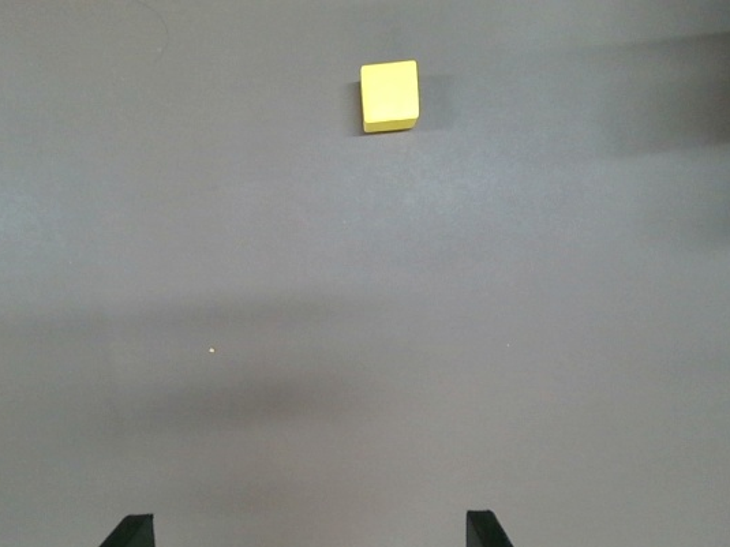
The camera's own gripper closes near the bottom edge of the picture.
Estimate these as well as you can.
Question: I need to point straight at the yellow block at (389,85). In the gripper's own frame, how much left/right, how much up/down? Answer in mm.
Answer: 53 mm to the right; 239 mm up

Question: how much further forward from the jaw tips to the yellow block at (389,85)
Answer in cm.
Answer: approx. 33.1 cm

